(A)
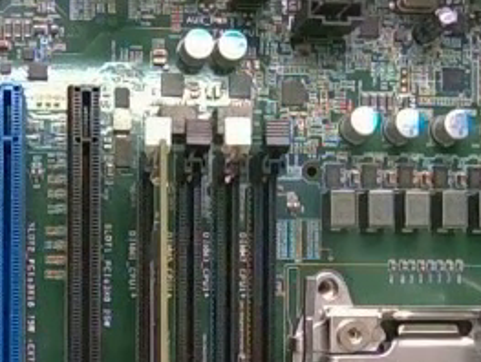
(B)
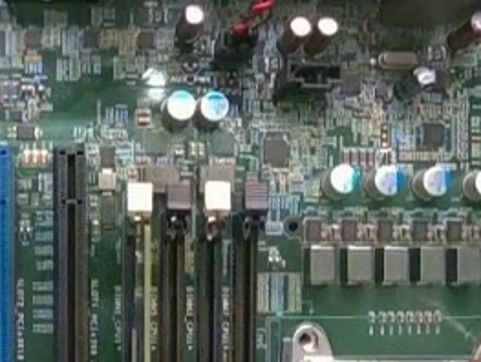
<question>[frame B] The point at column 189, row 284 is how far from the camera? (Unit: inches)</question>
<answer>I'd say 7.9in.</answer>
